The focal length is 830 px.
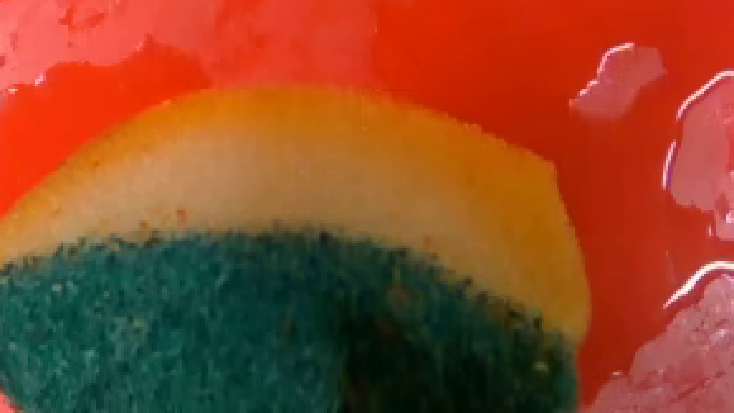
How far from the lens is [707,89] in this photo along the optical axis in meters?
0.22

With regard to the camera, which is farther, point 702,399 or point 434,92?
point 702,399

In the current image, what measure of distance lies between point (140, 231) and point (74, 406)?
17 mm

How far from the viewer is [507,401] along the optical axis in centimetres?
7.4

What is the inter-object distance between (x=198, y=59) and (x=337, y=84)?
3.4 cm

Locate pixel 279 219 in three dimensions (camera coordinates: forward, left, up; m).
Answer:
(0.069, 0.008, -0.001)

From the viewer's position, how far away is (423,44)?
20.5cm

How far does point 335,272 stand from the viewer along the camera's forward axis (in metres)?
0.07

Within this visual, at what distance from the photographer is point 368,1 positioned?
0.659 feet

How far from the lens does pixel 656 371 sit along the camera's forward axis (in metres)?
0.23

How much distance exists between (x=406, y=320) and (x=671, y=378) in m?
0.18

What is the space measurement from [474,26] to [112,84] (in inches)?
3.54

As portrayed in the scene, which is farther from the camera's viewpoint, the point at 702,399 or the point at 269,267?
the point at 702,399

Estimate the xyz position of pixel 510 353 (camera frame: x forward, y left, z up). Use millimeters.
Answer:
(73, -12, -13)

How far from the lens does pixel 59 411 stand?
0.07 meters

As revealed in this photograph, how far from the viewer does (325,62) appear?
201mm

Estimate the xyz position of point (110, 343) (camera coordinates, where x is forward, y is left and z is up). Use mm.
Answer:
(69, 22, -12)

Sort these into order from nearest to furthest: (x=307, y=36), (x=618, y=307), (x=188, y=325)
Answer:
(x=188, y=325) → (x=307, y=36) → (x=618, y=307)

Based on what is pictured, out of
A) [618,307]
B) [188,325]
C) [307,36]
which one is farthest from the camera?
[618,307]

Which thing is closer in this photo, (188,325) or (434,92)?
(188,325)

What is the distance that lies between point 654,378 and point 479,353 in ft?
0.58

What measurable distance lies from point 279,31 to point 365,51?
2.2 centimetres

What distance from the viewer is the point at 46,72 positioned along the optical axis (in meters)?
0.19
